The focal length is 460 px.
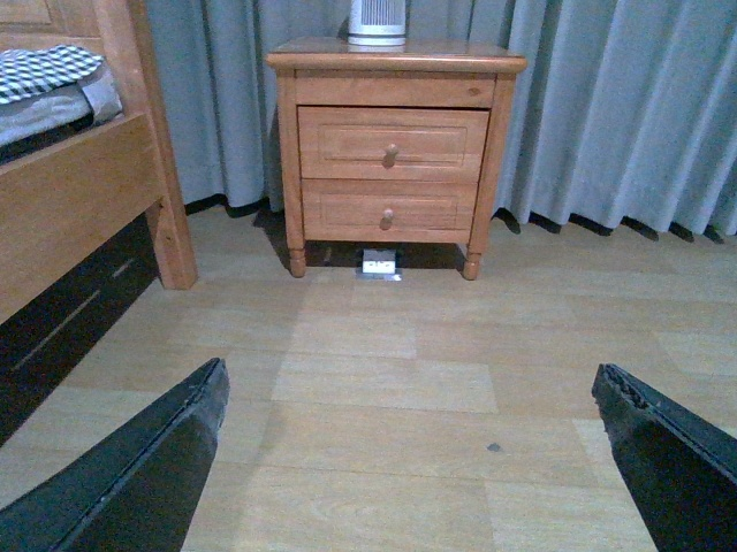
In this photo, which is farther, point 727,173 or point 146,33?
point 727,173

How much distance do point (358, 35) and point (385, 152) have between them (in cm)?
24.8

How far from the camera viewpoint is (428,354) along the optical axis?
2.924ft

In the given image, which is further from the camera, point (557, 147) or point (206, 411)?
point (557, 147)

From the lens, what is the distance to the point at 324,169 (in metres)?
0.94

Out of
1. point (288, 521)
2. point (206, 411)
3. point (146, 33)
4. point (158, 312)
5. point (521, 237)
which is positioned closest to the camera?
point (206, 411)

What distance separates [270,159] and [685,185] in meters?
1.13

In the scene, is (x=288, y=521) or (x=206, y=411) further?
(x=288, y=521)

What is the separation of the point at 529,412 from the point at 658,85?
0.84 metres

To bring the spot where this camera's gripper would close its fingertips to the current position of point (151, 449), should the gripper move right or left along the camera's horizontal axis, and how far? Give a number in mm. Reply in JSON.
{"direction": "left", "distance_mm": 43}

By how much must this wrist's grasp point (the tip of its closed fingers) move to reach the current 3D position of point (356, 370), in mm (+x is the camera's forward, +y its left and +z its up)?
(748, 30, -142)

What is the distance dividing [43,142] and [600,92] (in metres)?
1.13

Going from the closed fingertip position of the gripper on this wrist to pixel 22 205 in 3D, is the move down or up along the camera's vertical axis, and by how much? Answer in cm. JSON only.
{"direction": "up", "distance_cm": 12.0}

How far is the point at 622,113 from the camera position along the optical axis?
1.12m

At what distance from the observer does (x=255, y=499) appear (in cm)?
62.3

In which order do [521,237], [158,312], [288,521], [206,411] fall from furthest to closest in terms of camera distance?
[521,237], [158,312], [288,521], [206,411]

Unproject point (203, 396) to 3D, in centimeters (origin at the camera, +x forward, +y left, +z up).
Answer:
(8.7, 3.1, -2.1)

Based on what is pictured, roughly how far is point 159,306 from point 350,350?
0.45 m

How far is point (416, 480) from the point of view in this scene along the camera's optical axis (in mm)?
654

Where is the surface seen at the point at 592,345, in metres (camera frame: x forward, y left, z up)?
(0.922, -0.452, -0.127)

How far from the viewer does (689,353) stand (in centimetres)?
90.3

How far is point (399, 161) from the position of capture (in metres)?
0.93

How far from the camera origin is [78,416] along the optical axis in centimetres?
73.5

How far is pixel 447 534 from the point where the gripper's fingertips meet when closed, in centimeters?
58.1

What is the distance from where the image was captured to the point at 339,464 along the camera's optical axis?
67.5 cm

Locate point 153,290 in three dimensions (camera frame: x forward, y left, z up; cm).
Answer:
(106.5, 49.9, -1.8)

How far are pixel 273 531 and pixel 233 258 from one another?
756 millimetres
